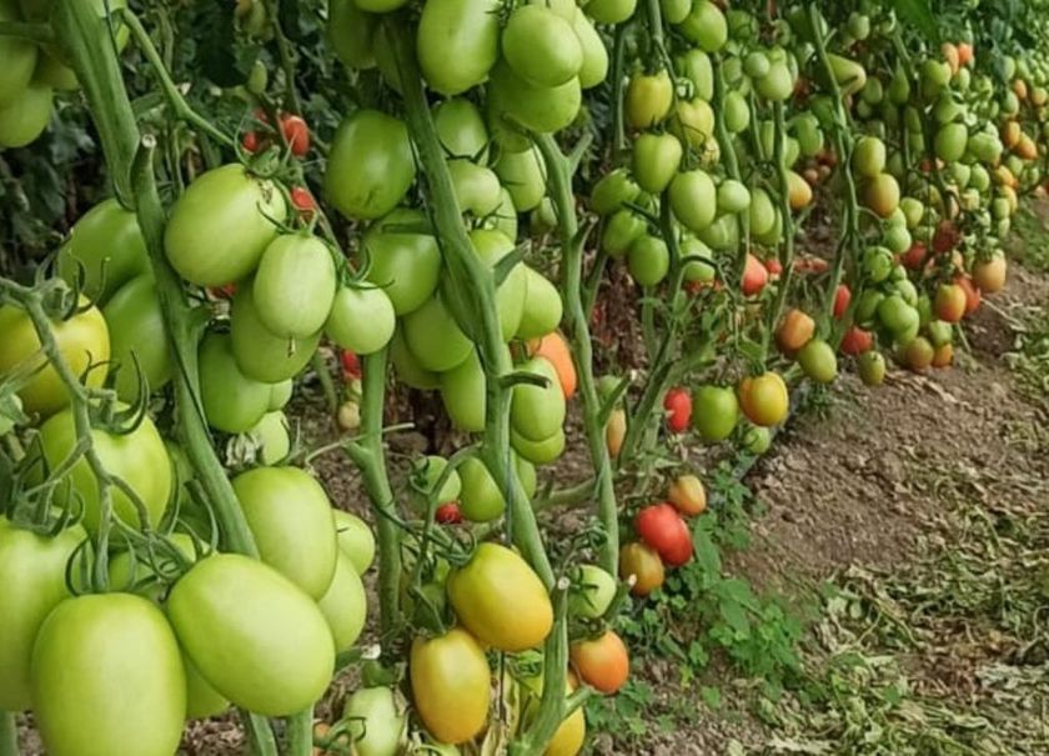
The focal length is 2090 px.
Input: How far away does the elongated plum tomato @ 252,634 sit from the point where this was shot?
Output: 3.2 ft
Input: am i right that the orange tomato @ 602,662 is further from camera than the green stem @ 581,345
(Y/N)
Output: N
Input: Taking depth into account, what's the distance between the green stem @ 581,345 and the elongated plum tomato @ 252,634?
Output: 2.9 ft
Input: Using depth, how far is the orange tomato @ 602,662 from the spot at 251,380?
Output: 1.7 ft
